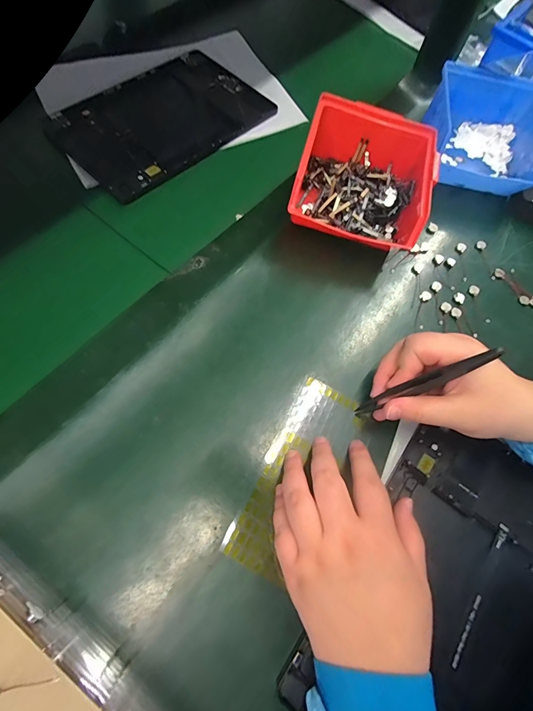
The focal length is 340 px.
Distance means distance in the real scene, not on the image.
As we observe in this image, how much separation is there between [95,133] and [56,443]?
335 mm

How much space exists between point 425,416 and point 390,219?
0.21 metres

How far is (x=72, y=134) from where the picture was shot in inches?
14.70

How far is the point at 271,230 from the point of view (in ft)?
1.14

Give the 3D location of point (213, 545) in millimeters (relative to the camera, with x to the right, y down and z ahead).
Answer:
(-37, 134, 240)

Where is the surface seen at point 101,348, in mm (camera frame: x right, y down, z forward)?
(-136, -6, 280)

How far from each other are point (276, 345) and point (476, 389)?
15.7 centimetres

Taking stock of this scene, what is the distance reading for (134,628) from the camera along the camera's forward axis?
0.22 meters

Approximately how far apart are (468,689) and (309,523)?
150 millimetres

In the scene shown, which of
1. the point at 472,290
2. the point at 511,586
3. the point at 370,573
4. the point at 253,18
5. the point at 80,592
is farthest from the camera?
the point at 253,18

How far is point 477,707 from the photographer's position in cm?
21.6

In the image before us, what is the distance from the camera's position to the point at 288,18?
0.57 metres

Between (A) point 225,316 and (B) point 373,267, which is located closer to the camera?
(A) point 225,316

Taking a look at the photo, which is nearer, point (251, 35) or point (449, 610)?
point (449, 610)

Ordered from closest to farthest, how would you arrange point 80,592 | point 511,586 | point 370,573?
1. point 370,573
2. point 80,592
3. point 511,586

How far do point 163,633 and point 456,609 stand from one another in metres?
0.20

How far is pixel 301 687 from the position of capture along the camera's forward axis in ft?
0.70

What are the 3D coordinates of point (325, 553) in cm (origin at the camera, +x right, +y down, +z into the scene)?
(3.6, 12.1, 20.9)

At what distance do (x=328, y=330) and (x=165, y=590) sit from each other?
23.6 cm

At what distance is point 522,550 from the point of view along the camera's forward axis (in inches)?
9.99

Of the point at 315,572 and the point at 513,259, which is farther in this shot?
the point at 513,259

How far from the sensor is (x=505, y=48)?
402 millimetres

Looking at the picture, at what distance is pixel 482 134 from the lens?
0.42 meters
